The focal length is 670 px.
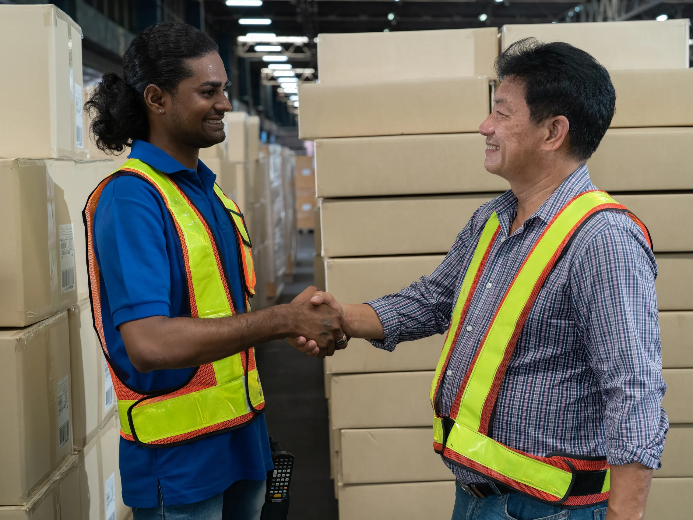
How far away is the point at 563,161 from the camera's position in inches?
60.3

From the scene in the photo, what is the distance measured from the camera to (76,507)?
210cm

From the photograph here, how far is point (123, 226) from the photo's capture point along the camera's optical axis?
55.3 inches

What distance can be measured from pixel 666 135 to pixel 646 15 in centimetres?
1565

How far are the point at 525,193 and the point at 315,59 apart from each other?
21631mm

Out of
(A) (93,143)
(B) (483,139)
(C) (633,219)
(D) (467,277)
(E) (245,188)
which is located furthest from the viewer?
(E) (245,188)

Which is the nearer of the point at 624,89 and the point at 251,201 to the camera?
the point at 624,89

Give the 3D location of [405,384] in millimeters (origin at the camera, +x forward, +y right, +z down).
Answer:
(2765, 244, 514)

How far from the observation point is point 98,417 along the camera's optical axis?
2.29m

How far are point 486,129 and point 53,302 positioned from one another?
1.30m

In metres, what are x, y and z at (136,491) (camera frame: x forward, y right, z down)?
(1.53, -0.48, 0.53)

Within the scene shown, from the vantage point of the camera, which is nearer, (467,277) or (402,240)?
(467,277)

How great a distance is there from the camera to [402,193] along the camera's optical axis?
2.65m

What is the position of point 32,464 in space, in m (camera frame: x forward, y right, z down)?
(1.76, -0.83, 0.54)

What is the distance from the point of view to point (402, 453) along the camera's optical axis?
280cm

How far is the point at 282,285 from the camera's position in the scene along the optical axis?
972 cm

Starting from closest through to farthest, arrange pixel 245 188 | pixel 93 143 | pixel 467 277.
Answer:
1. pixel 467 277
2. pixel 93 143
3. pixel 245 188

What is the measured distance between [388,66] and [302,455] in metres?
2.68

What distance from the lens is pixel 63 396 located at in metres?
1.99

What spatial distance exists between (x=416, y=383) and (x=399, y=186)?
81cm

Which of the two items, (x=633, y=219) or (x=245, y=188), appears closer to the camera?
(x=633, y=219)

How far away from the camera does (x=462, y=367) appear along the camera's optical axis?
1.53 meters

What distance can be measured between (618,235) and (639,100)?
1.59m
